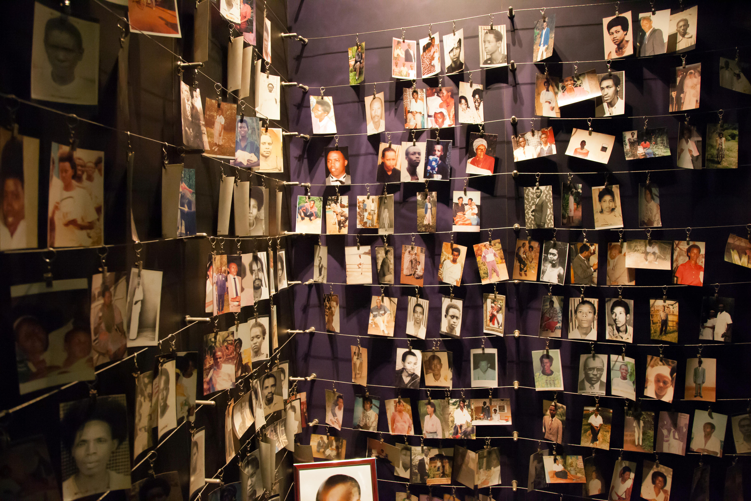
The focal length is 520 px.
[request] Depth reading at the black and white photograph near (52, 334)? Use metres. Format: JSON
[reply] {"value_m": 0.74}
[request] Find the depth of the photo in grass outdoors near (722, 146). Use metres. Format: JSON
[reply] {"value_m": 1.37}
[request] What's the camera's distance to the hanging photograph near (75, 197)? Use metres. Format: JSON
[reply] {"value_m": 0.79}
